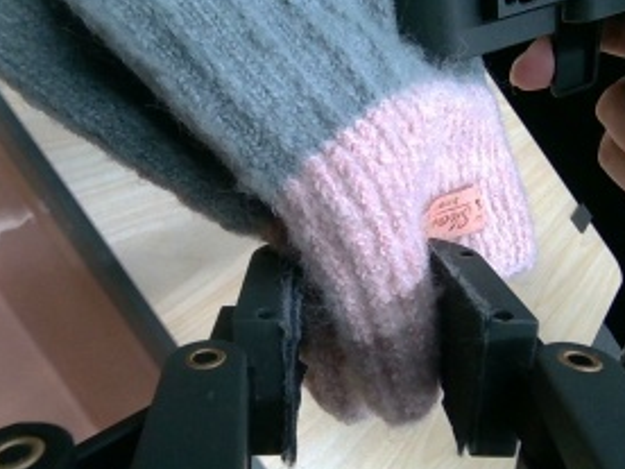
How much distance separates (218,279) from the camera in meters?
0.26

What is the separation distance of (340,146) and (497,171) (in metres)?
0.05

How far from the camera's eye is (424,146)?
0.301ft

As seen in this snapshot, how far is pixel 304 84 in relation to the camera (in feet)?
0.27

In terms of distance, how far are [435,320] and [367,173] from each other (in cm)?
3.0

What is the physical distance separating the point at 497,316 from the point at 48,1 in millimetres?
82

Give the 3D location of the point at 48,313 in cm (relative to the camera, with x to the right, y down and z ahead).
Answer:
(-9.9, 3.0, 18.4)

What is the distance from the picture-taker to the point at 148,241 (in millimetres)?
250

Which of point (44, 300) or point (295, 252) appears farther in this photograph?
point (44, 300)

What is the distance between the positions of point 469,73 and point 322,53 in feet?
0.15

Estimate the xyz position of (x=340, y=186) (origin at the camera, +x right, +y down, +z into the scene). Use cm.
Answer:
(0.5, -0.8, 8.2)

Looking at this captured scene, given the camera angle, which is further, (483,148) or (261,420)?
(483,148)

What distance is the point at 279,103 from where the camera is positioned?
80 mm

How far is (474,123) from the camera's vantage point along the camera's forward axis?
4.09 inches

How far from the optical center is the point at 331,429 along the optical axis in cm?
26.1

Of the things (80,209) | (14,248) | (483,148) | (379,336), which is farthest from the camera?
(14,248)

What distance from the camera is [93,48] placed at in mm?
79

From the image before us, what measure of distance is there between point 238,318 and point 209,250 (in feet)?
0.65

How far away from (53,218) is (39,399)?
8.7cm

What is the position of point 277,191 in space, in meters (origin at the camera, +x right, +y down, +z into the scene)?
(-0.006, -0.007, 0.081)

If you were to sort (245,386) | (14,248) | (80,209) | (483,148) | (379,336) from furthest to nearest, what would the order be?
(14,248) > (80,209) > (483,148) > (379,336) > (245,386)

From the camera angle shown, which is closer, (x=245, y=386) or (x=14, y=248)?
(x=245, y=386)

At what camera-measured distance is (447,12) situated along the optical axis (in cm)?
11.1
